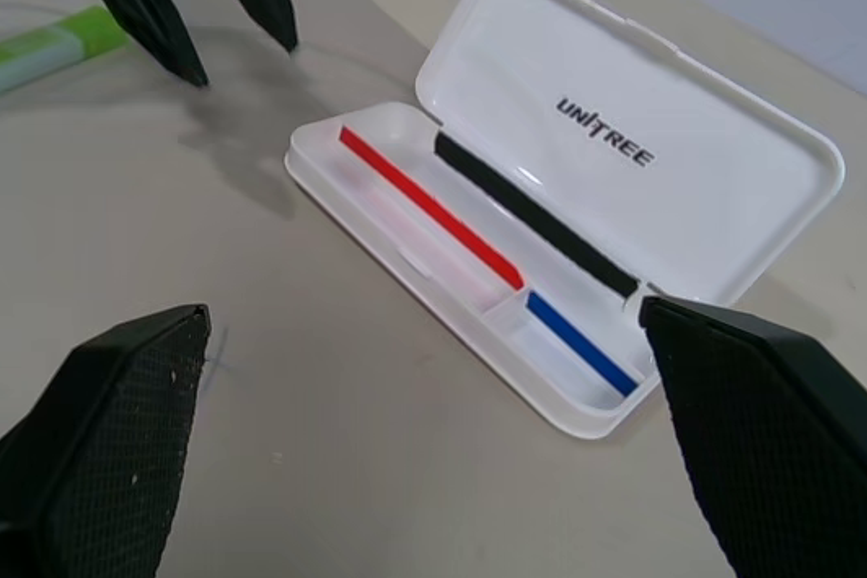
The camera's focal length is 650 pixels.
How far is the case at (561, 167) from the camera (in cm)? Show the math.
Real size ≈ 15.0 cm
Endpoints: (429, 309), (675, 46)
Apparent size = √((675 − 429)² + (309 − 46)²) = 360 px
Distance from the camera = focal length × real size / apparent size = 650 × 15.0 / 360 = 27.1 cm
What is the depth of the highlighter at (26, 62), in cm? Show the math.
Real size ≈ 2.5 cm
Endpoints: (16, 36), (33, 80)
Apparent size = √((33 − 16)² + (80 − 36)²) = 47 px
Distance from the camera = focal length × real size / apparent size = 650 × 2.5 / 47 = 34.6 cm
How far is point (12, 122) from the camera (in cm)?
30.6
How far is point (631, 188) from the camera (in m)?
0.289
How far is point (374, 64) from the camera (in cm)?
40.5
